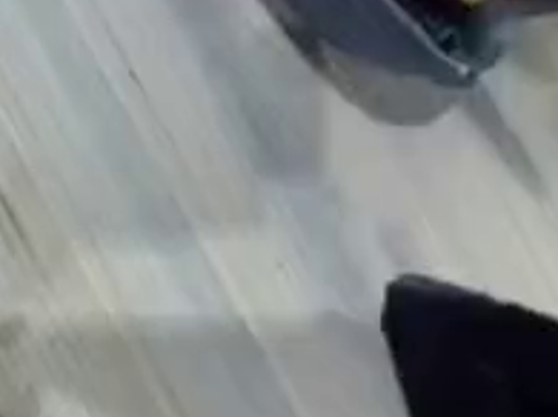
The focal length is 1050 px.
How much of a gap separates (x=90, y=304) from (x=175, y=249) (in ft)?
0.117

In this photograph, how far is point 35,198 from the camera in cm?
35.9

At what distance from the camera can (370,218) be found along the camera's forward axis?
0.375 meters

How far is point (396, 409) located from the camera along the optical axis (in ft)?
1.234

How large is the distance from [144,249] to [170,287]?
1.6 cm

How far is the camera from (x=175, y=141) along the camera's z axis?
1.201 ft

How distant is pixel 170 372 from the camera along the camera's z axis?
365 mm

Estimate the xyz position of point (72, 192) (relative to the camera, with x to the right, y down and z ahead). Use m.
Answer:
(-0.072, -0.006, 0.361)

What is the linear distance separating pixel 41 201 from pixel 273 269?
8.5 cm

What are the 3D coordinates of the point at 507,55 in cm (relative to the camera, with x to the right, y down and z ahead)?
(7.9, -5.3, 38.2)

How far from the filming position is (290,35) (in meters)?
0.372

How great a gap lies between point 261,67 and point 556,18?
0.343ft

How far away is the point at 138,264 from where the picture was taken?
36.4cm

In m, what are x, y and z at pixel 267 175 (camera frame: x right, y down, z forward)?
(-0.005, -0.011, 0.370)

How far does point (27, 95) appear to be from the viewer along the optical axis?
14.14 inches

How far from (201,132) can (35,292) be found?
81 mm

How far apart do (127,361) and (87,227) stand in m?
0.049

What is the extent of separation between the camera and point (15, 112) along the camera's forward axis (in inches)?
14.11
